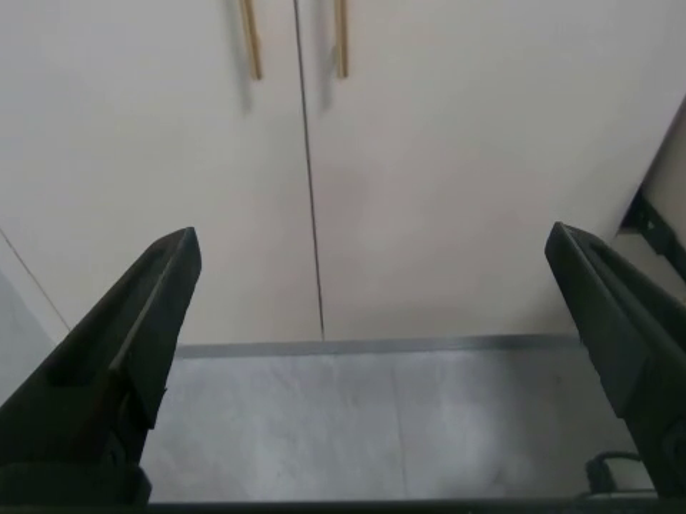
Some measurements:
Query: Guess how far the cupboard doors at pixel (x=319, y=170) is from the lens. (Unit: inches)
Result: Its depth is about 21.5 inches.
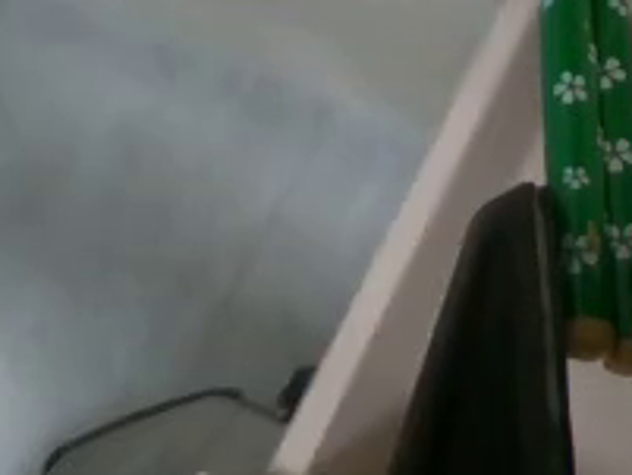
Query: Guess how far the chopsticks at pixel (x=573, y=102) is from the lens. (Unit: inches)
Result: Its depth is about 4.9 inches.
